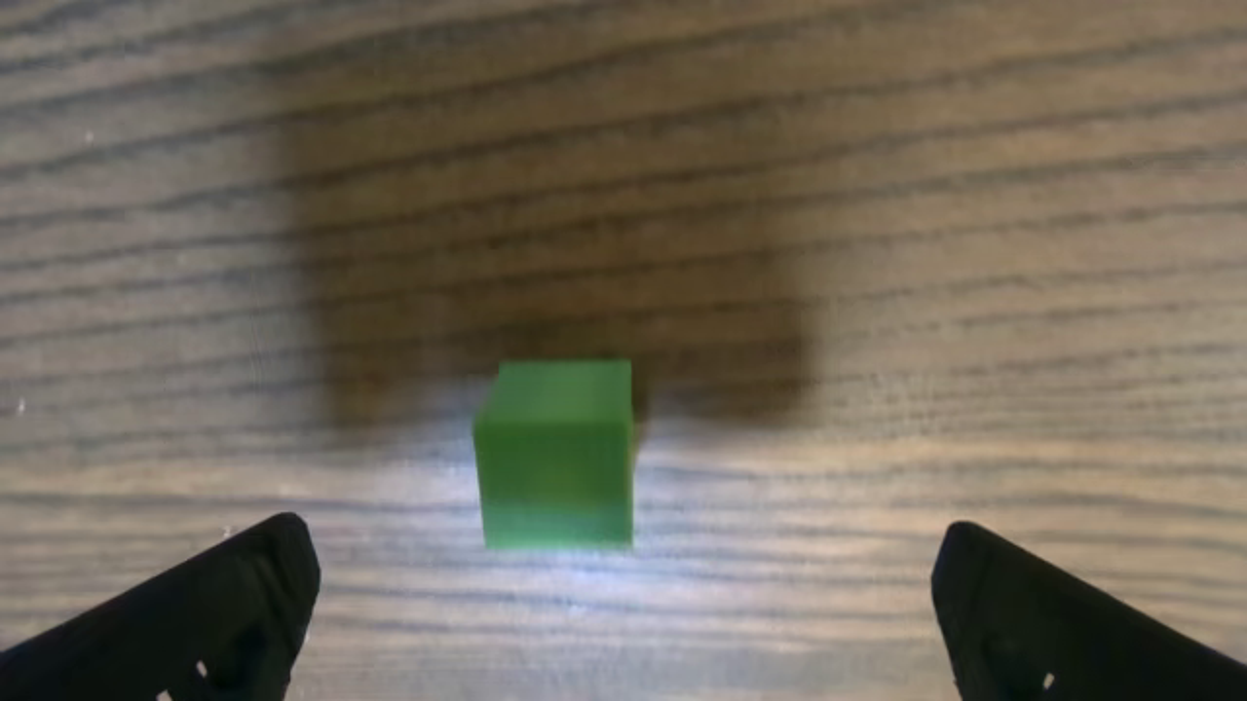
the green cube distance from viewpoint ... 107 millimeters
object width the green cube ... 27 millimeters
